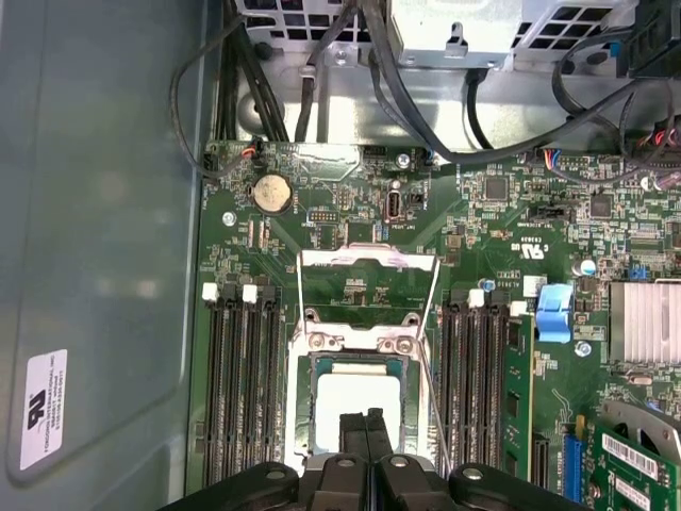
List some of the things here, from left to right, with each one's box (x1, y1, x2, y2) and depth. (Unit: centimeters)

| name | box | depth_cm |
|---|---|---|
| black cable | [169, 15, 246, 180] | 22.3 |
| green expansion card | [186, 144, 681, 509] | 21.7 |
| black memory slot | [204, 300, 225, 485] | 22.2 |
| black memory slot | [223, 284, 243, 477] | 22.4 |
| black cable | [225, 0, 288, 142] | 24.6 |
| black memory slot | [242, 299, 262, 469] | 22.5 |
| black memory slot | [260, 286, 279, 462] | 22.4 |
| metal CPU socket bracket | [285, 243, 439, 467] | 22.3 |
| black cable | [295, 3, 358, 143] | 23.6 |
| black cable | [362, 0, 645, 164] | 18.3 |
| black cable | [368, 50, 427, 146] | 17.7 |
| black cable | [465, 69, 494, 149] | 24.3 |
| blue slot connector | [535, 284, 574, 344] | 22.4 |
| black cable | [551, 29, 631, 141] | 22.1 |
| blue slot connector | [563, 435, 583, 502] | 21.6 |
| silver heatsink | [610, 283, 681, 364] | 21.6 |

